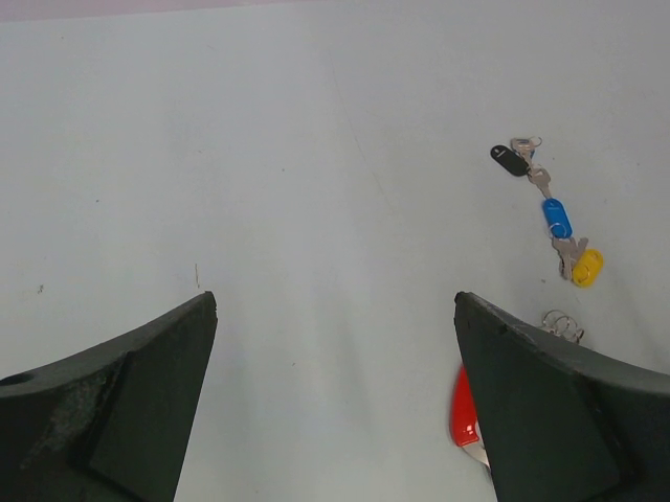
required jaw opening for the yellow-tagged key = 0.025 m
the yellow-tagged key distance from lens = 0.403 m
